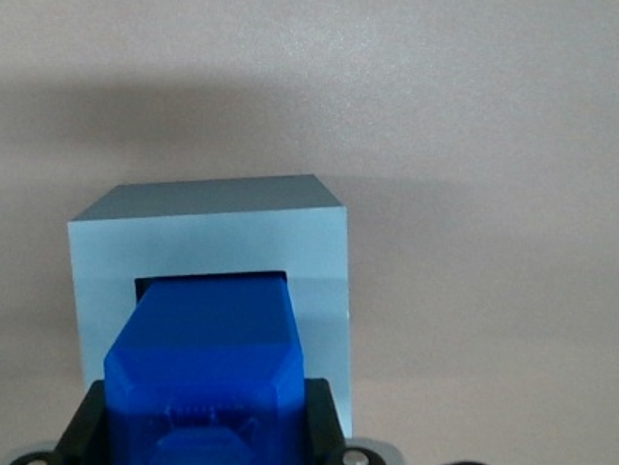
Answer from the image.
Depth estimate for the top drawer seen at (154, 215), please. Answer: I can't spot any top drawer.
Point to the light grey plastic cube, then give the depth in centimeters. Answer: (210, 243), 19.2 centimetres
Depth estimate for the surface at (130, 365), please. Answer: The surface at (130, 365) appears at a camera distance of 13.2 centimetres.
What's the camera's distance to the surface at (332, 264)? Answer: The estimated depth of the surface at (332, 264) from the camera is 19.8 centimetres.
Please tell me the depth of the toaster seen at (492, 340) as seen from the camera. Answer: I can't find the toaster in this picture.
